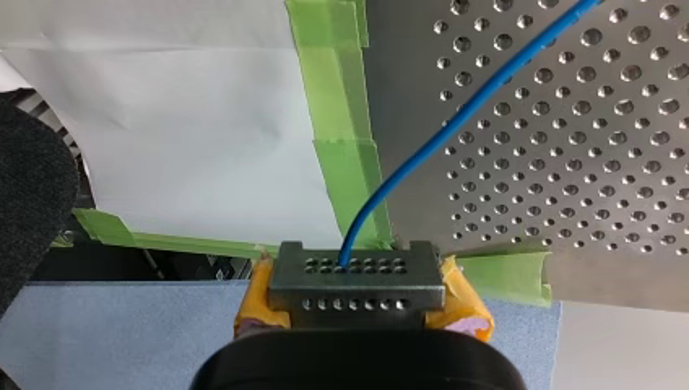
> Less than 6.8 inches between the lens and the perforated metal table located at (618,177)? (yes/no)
No.
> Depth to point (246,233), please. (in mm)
Around 438 millimeters.
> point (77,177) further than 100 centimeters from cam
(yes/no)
No.
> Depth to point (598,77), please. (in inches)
Around 9.7 inches.
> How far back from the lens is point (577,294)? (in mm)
Around 372 millimeters.
